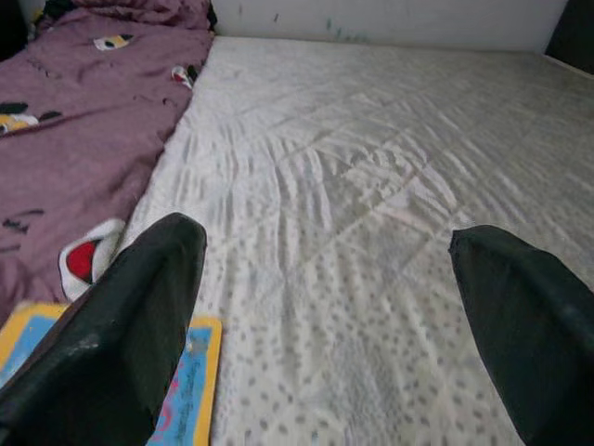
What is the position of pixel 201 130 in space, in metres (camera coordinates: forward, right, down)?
(0.713, -0.181, -0.167)

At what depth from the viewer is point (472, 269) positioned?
0.305 feet

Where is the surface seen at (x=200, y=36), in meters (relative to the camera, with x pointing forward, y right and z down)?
(1.115, -0.289, -0.540)

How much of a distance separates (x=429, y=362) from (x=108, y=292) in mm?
362

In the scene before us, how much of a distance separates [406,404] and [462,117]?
0.729 meters

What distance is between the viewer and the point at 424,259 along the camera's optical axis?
47.7 cm

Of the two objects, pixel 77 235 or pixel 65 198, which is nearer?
pixel 77 235

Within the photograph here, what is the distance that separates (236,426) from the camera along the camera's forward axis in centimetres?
30.4

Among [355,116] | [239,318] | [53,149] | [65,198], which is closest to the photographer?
[239,318]

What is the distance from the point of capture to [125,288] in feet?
0.210

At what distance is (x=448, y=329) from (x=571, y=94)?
1.074m

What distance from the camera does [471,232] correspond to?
98 mm

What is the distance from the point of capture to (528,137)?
0.812 metres

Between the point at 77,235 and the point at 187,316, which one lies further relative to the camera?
the point at 77,235

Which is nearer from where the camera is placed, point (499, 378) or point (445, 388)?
point (499, 378)

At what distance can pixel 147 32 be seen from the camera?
42.84 inches

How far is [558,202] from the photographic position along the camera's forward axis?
61.0cm

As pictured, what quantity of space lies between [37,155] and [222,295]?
15.55 inches

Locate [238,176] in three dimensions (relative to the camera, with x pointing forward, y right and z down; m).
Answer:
(0.601, -0.095, -0.068)

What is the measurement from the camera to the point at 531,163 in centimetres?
71.5

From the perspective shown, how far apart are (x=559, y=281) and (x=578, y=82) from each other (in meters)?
1.493

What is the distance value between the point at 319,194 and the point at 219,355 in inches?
11.73

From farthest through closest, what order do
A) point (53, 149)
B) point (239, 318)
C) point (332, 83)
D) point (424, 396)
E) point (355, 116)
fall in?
1. point (332, 83)
2. point (355, 116)
3. point (53, 149)
4. point (239, 318)
5. point (424, 396)
